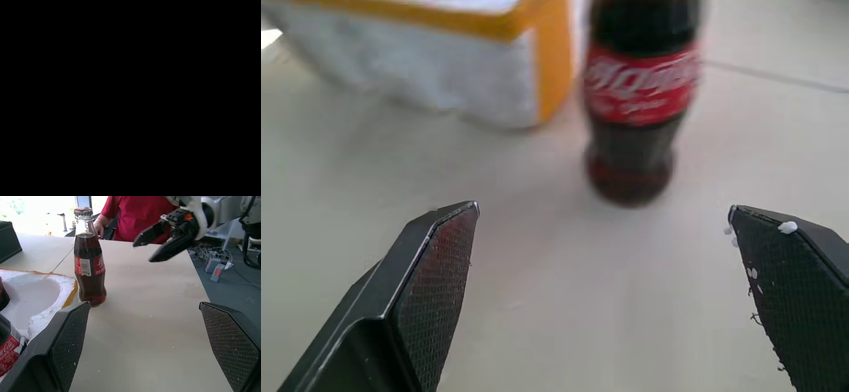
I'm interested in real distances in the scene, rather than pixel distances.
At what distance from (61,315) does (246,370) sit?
0.079m

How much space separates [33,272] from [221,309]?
0.806ft

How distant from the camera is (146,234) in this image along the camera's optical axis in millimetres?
331

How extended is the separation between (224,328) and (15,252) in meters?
0.593

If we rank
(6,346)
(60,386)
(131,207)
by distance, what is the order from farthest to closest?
(131,207) > (6,346) > (60,386)

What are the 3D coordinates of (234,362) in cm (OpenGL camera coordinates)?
(4.5, -2.9, -6.8)

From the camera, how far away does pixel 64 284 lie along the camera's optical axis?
218 millimetres

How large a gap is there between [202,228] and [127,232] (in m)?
0.796

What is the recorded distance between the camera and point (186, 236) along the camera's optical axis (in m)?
0.268

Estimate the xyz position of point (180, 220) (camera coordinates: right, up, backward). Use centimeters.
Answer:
(8.5, 12.4, -26.9)

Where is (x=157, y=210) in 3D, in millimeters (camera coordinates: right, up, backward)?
(153, 468, -893)

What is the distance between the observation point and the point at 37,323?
0.545 ft

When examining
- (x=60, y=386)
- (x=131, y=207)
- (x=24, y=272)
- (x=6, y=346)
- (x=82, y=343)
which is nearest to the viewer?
(x=60, y=386)

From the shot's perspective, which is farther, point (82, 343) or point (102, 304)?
point (102, 304)

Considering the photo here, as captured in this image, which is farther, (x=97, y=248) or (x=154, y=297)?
(x=154, y=297)

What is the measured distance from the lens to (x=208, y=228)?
289mm

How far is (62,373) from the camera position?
0.064m

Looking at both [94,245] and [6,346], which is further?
[94,245]

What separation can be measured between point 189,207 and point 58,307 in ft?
0.830

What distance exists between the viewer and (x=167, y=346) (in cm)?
26.4

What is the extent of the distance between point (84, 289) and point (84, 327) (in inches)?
8.94

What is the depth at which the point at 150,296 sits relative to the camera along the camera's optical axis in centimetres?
36.7

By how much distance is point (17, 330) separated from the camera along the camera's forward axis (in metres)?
0.160
